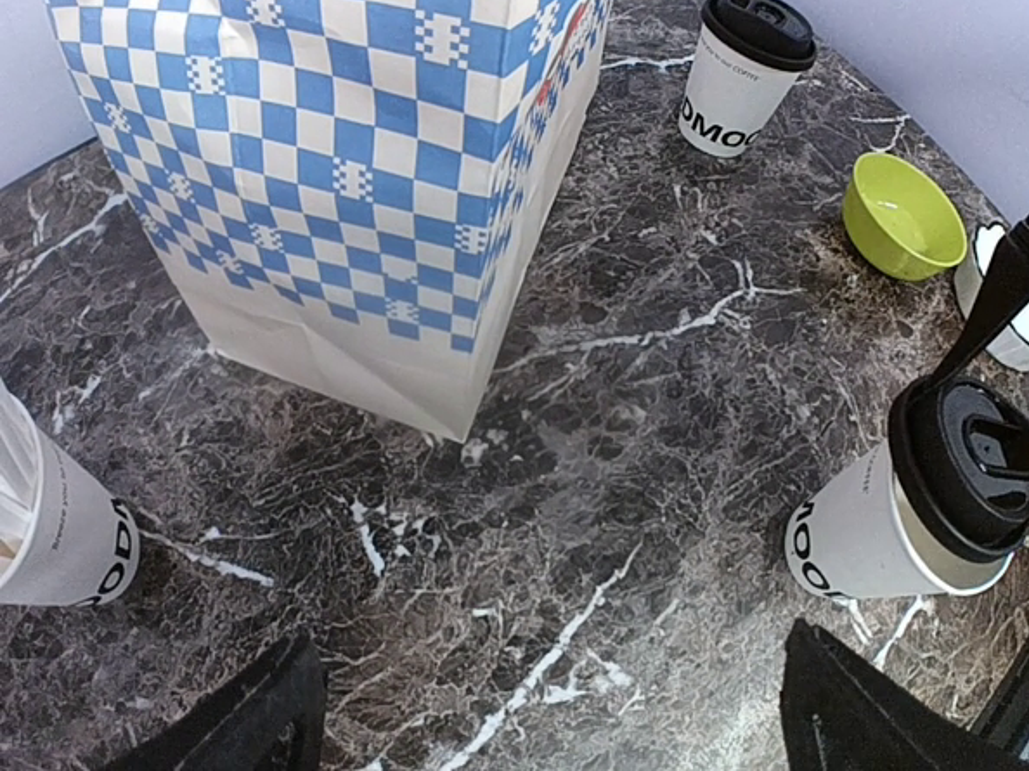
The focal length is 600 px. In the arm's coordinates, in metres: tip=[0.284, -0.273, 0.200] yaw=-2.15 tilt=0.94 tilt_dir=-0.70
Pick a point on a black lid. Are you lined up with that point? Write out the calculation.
Black lid: pixel (756, 25)
Where the gripper would land if lowered vertically: (484, 665)
Error right in the picture ≈ 0.153 m
Error up in the picture ≈ 0.357 m
Picture right, in the arm's axes = (cos(yaw), sin(yaw)) = (cos(-2.15), sin(-2.15)) = (-0.547, -0.837)
Picture up, in the arm's axes = (-sin(yaw), cos(yaw)) = (0.837, -0.547)
Move = error right * picture right + error up * picture up = 0.153 * (-0.547, -0.837) + 0.357 * (0.837, -0.547) = (0.215, -0.323) m
Goal = tip + move = (0.284, -0.273) + (0.215, -0.323) = (0.499, -0.596) m
Distance to move = sqrt(0.215^2 + (-0.323)^2) = 0.388 m
Lined up (within 0.02 m)? 0.388 >= 0.02, so no
